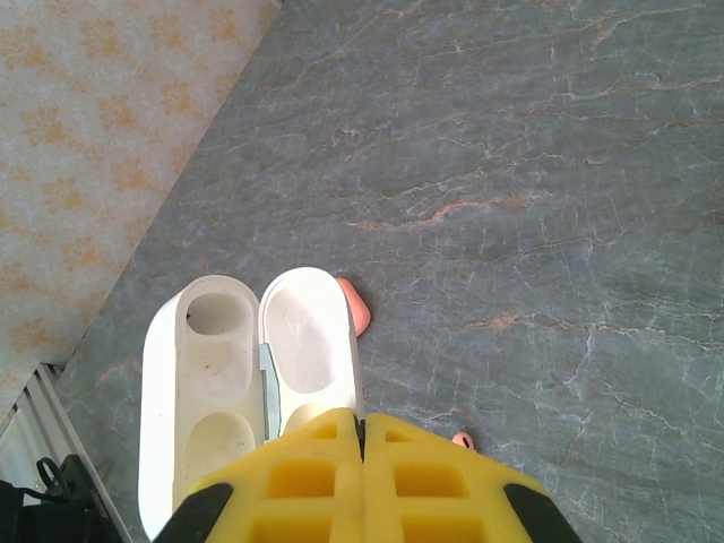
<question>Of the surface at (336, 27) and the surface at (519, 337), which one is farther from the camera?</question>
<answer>surface at (336, 27)</answer>
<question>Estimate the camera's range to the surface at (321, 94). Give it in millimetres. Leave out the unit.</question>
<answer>549</answer>
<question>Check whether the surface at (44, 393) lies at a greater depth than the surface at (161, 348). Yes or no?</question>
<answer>yes</answer>
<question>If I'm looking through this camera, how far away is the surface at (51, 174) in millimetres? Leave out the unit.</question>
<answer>616</answer>
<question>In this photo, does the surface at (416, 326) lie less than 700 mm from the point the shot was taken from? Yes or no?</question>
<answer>yes</answer>
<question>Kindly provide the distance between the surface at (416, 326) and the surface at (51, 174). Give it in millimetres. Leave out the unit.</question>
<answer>575</answer>
